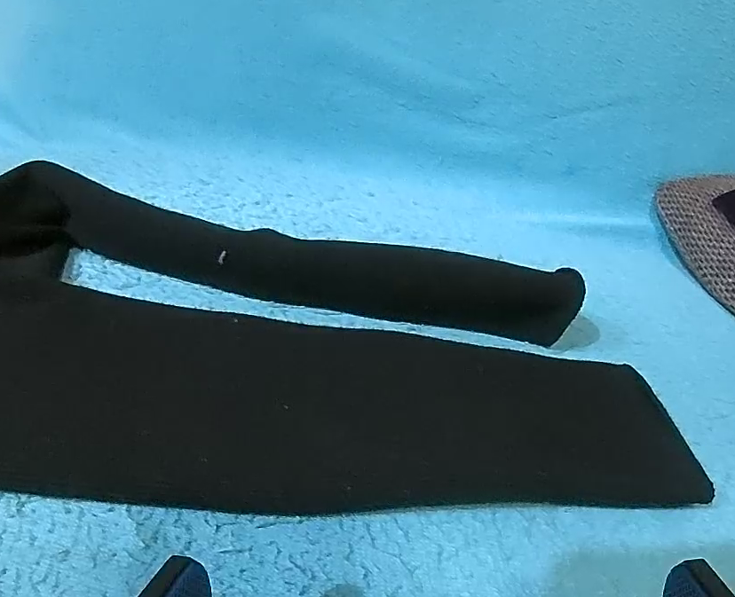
The spot at pixel [656, 240] vs the spot at pixel [703, 285]: is the first one farther from the camera?
Yes
Who is nearer to the camera, the spot at pixel [17, 563] or the turquoise blanket at [421, 59]? Answer in a sentence.
Of the turquoise blanket at [421, 59] and the spot at pixel [17, 563], the one nearer the lens is the spot at pixel [17, 563].
Does the spot at pixel [241, 419] fall at a range of less than 8 centimetres from the camera?
No
how far apart the spot at pixel [703, 285] and the spot at pixel [214, 43]
Round it. Answer in a sentence.
The distance from the spot at pixel [703, 285] to the spot at pixel [214, 43] is 57 centimetres.
Where along the depth axis is the spot at pixel [53, 114], counting from the camera? Round it. Answer in a sentence.
The spot at pixel [53, 114] is at a depth of 53 centimetres.
Checking: how far is the spot at pixel [214, 43] from my camera right now? Round it. Answer in a sentence.
The spot at pixel [214, 43] has a depth from the camera of 52 centimetres.
